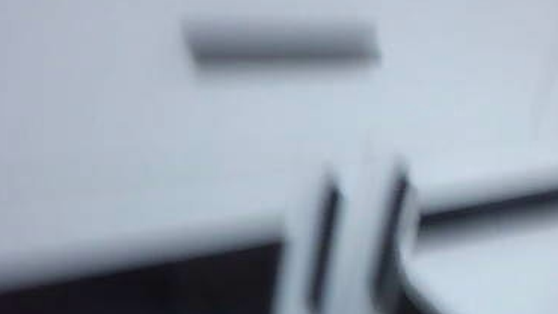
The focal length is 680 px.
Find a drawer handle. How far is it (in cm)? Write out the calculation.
Pixel: (252, 43)
Edge pixels: (281, 24), (282, 66)
Size in the image = √((282 - 281)² + (66 - 24)²) = 42 px
Actual size ≈ 3.0 cm
Depth = focal length · actual size / size in the image = 680 · 3.0 / 42 = 48.6 cm
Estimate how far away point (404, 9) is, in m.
0.537
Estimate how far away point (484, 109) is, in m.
0.650
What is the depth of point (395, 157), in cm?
61.8
